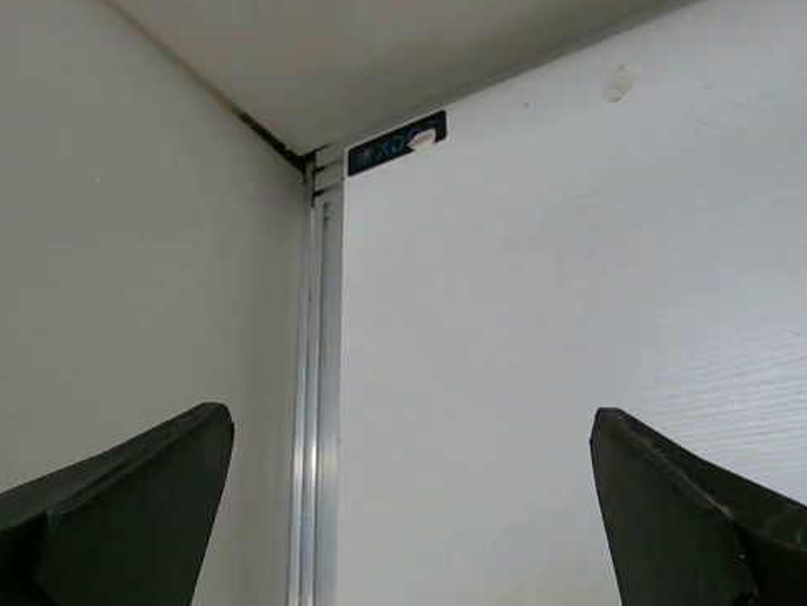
gap fingertips the metal rail @ (316,490) = 432 millimetres
